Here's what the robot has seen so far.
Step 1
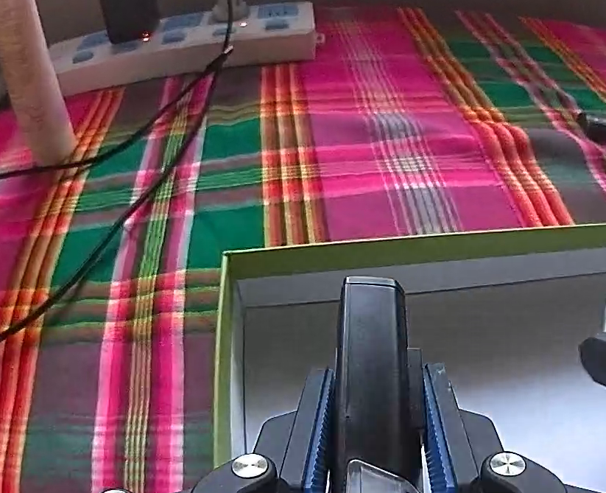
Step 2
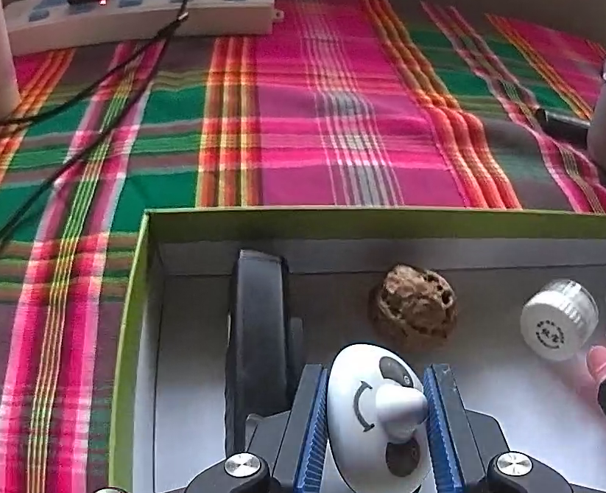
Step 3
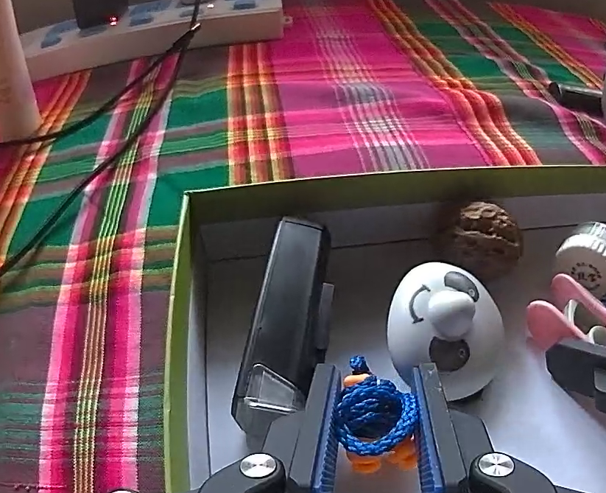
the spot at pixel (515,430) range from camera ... 12.1 cm.
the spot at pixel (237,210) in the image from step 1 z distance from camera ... 22.4 cm.
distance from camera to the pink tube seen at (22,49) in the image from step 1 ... 21.2 cm.
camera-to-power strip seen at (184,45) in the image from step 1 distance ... 31.8 cm.
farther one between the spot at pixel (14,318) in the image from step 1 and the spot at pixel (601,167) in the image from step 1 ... The spot at pixel (601,167) in the image from step 1.
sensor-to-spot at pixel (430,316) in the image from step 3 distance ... 12.5 cm.
